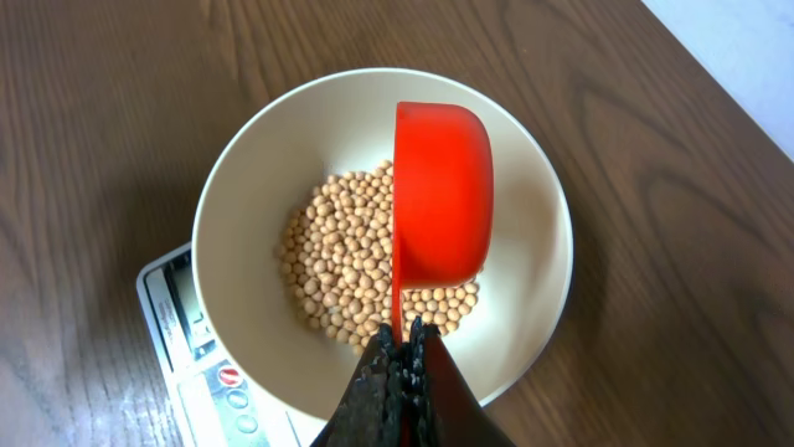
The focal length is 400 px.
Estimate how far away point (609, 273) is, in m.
0.28
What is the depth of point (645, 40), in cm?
34.2
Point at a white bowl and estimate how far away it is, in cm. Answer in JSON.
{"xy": [235, 212], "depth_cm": 19.9}
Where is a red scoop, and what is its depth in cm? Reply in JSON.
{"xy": [441, 186], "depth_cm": 10.7}
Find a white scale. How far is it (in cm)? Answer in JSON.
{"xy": [174, 298], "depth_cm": 24.9}
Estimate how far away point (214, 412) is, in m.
0.23
